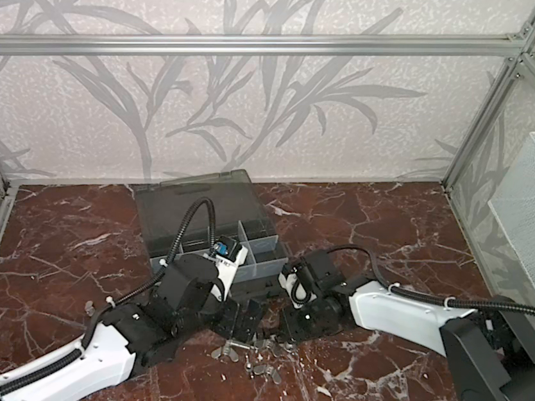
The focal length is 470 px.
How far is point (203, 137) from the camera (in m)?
1.183
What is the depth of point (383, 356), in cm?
93.8
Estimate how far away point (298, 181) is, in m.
1.247
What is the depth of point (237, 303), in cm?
69.7
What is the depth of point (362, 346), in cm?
95.1
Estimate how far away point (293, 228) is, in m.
1.149
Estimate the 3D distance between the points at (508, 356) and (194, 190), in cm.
84.5
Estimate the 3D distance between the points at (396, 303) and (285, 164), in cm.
68.1
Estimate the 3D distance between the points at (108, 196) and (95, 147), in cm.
12.9
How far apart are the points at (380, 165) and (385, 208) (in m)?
0.133
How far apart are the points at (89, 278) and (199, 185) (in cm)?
38.3
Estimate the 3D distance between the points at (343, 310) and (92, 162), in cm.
78.9
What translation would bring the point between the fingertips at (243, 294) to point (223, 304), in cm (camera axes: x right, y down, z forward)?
-3.7, 0.0, -9.5
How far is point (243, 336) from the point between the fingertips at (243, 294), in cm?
10.3
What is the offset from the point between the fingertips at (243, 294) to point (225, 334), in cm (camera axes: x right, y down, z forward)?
-3.5, 4.6, -9.4
